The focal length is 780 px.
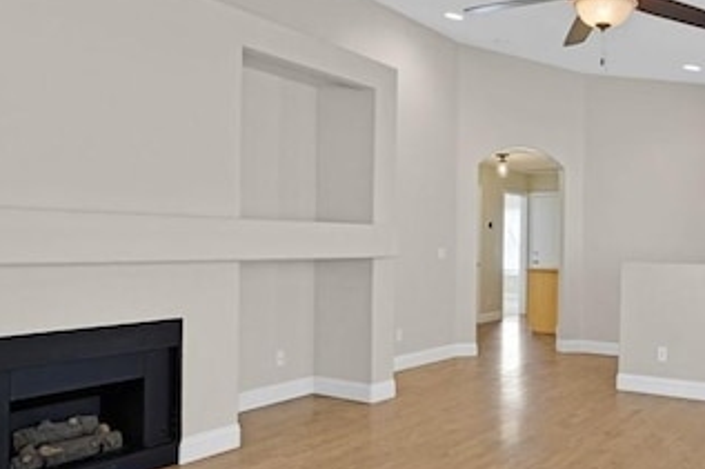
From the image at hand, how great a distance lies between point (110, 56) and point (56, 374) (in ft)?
5.28

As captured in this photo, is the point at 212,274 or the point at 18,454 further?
the point at 212,274

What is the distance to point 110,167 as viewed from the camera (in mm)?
4279

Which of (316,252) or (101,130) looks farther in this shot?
(316,252)

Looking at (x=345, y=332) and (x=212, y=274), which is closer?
(x=212, y=274)

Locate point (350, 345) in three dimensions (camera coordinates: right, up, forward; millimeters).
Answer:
(2, -891, 6354)

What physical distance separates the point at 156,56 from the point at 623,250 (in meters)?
6.09

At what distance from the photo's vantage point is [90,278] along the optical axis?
13.8ft

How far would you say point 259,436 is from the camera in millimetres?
5259

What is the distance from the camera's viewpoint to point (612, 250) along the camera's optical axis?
8824 mm

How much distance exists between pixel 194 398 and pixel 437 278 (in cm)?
377

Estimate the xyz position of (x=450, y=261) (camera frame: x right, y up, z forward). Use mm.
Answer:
(1042, -283, 8200)

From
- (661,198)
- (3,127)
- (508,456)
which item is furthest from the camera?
(661,198)

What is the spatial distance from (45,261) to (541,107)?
20.5 feet

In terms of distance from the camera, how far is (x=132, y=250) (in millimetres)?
4270

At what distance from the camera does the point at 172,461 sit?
4.63 metres

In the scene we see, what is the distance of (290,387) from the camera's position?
6387mm

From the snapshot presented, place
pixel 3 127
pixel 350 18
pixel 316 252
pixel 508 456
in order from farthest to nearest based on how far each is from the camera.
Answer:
pixel 350 18
pixel 316 252
pixel 508 456
pixel 3 127

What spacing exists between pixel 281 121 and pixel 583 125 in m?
4.26

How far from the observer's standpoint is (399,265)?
7.59 metres

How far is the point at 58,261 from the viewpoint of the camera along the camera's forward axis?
3.94m

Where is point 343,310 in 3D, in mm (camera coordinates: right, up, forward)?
(-50, -607, 6372)

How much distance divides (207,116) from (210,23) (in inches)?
21.0
